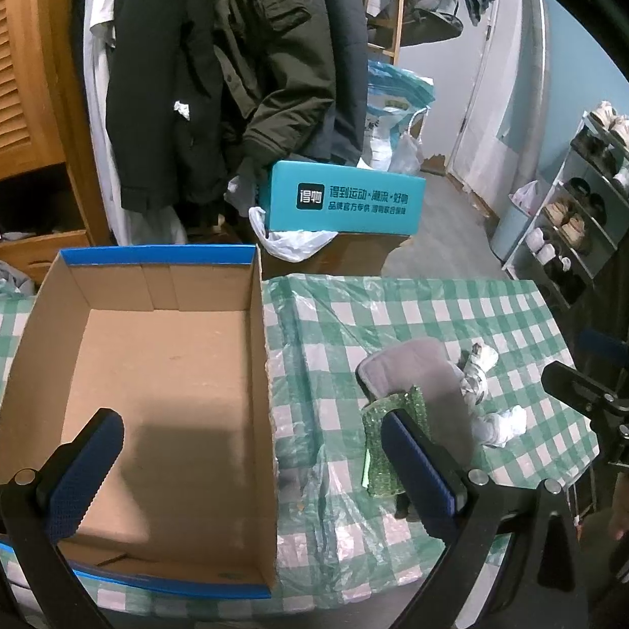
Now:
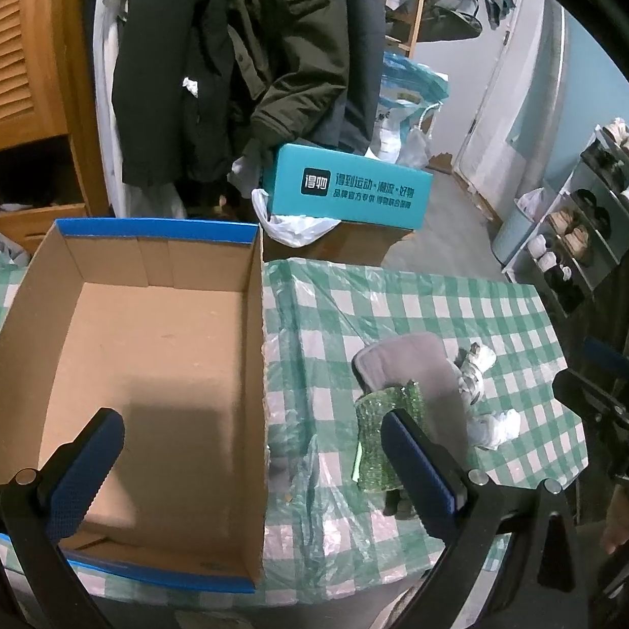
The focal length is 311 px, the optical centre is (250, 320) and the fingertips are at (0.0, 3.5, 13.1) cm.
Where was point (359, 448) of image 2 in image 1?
[367, 455]
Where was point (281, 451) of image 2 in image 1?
[291, 463]
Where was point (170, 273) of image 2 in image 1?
[174, 296]
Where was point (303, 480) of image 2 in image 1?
[314, 489]
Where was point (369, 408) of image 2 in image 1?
[374, 415]
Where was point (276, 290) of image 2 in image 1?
[277, 307]
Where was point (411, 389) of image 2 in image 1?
[414, 394]
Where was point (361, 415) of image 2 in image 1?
[367, 422]
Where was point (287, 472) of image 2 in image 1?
[298, 482]
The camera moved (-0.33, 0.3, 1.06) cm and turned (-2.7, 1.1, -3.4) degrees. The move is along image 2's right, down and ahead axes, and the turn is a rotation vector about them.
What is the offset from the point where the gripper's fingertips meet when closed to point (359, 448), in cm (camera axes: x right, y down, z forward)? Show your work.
Match in image 1: (367, 455)
Lens distortion: too large to triangulate
Depth by eye ≈ 28.9 cm
Right of the camera ≈ 11.3 cm
Down from the camera ≈ 13.3 cm
From the fingertips = (right, down, depth) - fingertips = (11.3, 13.3, 28.9) - (0.0, 3.5, 13.1) = (11.3, 9.8, 15.8) cm
Between the fingers? no
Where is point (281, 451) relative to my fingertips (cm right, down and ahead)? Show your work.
Match in image 1: (291, 463)
Lens distortion: small
Corrected for the turn = (291, 463) rotated by (2.7, -1.1, 3.4) degrees = (276, 447)
Disparity in x = 276 - 281 = -5 px, too small to triangulate
Depth by eye ≈ 28.0 cm
Right of the camera ≈ 3.0 cm
Down from the camera ≈ 12.7 cm
From the fingertips = (right, down, depth) - fingertips = (3.0, 12.7, 28.0) - (0.0, 3.5, 13.1) = (3.0, 9.2, 14.9) cm
Between the fingers? no
